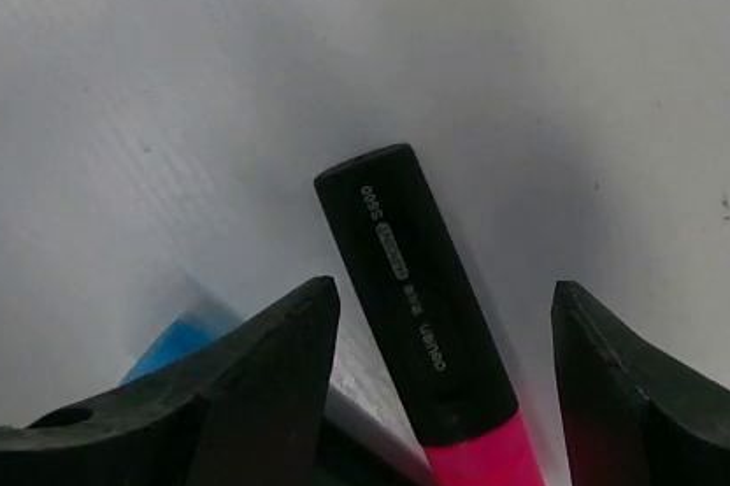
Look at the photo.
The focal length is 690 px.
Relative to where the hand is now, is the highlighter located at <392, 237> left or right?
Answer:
left
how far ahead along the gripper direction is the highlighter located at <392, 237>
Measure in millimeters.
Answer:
15 mm
